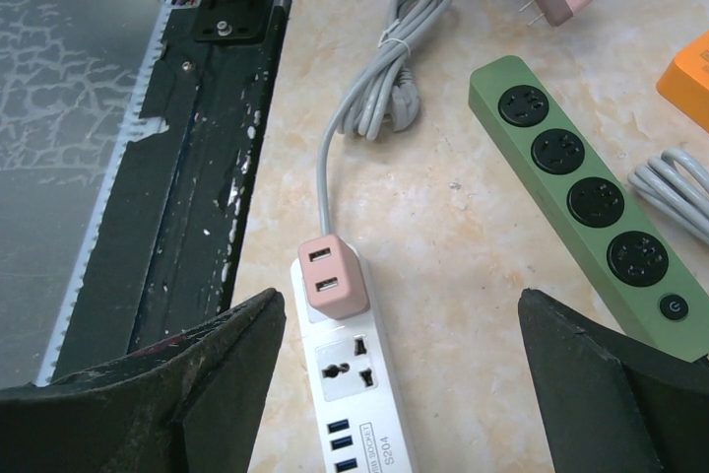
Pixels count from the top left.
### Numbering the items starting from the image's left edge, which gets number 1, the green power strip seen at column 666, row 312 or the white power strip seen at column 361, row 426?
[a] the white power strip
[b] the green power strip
a

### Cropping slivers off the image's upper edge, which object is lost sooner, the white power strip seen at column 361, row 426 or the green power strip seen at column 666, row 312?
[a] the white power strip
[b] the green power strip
b

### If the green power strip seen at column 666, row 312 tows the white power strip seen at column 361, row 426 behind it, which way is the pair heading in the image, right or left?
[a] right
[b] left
a

